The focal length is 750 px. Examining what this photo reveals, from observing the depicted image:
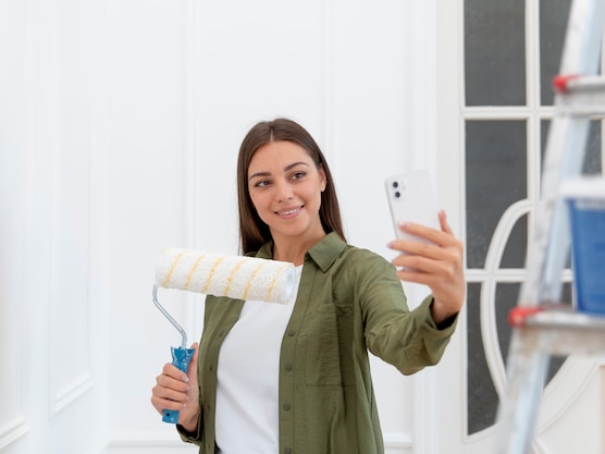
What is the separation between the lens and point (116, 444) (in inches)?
98.9

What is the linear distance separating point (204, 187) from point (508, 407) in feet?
6.13

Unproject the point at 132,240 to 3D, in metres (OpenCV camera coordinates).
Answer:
(-0.58, 0.04, 2.52)

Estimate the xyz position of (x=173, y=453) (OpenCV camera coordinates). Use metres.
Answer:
(-0.44, 0.77, 2.53)

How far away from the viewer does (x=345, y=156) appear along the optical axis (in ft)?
8.19

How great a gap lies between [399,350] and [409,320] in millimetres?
63

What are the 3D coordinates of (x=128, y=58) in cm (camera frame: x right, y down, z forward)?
(-59, -57, 253)

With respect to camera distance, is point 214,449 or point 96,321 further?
point 96,321

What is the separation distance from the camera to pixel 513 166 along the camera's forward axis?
256 centimetres

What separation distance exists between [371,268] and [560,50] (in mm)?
1394

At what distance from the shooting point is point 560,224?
0.77 m

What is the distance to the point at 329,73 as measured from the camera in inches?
97.9

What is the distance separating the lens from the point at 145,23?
2.53 m

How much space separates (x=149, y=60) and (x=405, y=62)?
0.86 meters

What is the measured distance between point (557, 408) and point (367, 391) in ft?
3.69

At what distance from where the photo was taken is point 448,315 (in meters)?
1.11

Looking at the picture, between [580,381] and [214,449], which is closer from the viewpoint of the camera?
[214,449]

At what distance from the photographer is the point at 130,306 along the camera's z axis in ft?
8.27

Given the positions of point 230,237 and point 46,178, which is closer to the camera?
point 46,178

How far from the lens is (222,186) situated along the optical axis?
8.26 ft

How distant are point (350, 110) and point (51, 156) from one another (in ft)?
3.41
